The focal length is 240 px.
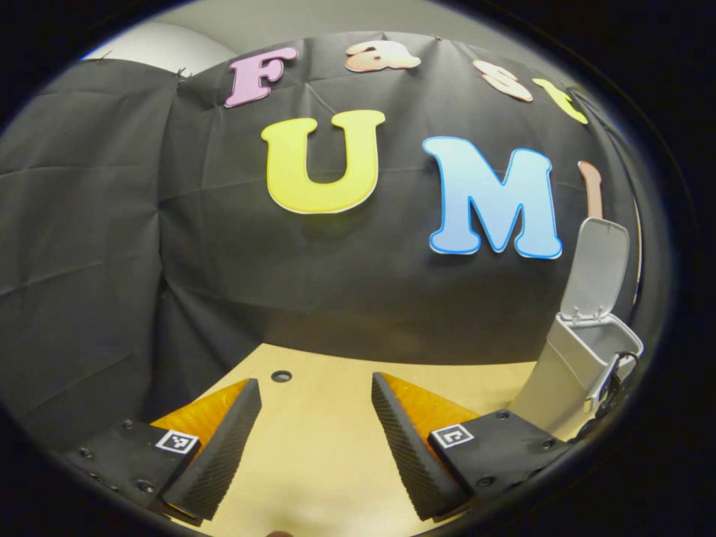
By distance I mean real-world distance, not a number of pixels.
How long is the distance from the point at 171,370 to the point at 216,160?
0.931 m

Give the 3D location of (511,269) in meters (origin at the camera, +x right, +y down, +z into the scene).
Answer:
(0.399, 0.000, 0.525)

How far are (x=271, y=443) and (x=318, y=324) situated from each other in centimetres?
37.9

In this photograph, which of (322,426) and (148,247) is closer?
(322,426)

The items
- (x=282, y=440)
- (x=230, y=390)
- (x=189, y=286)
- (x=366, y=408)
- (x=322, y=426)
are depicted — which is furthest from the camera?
(x=189, y=286)

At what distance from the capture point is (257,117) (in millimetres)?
548

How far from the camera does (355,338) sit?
2.056 feet

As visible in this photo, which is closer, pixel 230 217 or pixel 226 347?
pixel 230 217

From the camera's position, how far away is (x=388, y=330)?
0.608 meters

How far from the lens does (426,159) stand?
51.6cm

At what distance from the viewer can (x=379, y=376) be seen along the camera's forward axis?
13.8 centimetres

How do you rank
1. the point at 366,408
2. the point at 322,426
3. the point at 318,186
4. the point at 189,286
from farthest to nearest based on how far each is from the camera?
1. the point at 189,286
2. the point at 318,186
3. the point at 366,408
4. the point at 322,426

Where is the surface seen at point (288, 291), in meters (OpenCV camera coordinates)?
(-0.188, 0.070, 0.625)

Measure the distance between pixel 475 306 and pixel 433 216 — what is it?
27.7 cm

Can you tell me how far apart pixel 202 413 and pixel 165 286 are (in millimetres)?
890

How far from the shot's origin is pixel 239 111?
1.802 ft

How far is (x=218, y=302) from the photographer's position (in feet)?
2.207

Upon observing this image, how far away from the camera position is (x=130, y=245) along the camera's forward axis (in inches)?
20.80

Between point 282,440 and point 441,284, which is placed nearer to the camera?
point 282,440

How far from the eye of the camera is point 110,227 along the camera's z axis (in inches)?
17.28

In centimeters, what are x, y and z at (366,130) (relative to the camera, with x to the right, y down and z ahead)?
(4.1, -39.5, 51.7)

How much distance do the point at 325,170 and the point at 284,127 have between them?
0.205 meters

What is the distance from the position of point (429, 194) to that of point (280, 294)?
0.492 m
